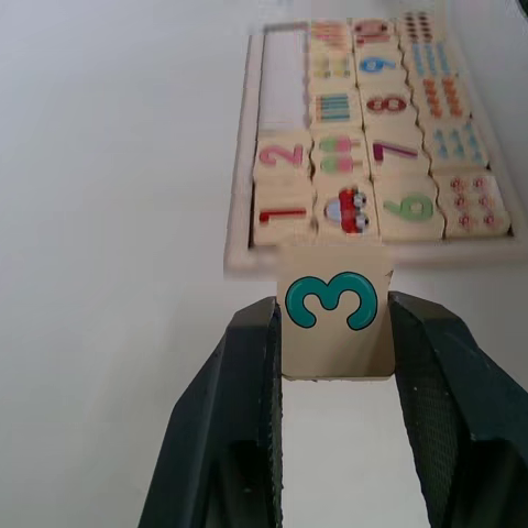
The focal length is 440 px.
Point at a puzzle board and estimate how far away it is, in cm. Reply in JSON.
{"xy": [367, 143], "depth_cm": 21.4}
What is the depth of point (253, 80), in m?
0.256
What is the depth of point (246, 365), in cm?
7.0
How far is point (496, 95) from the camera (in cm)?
23.6
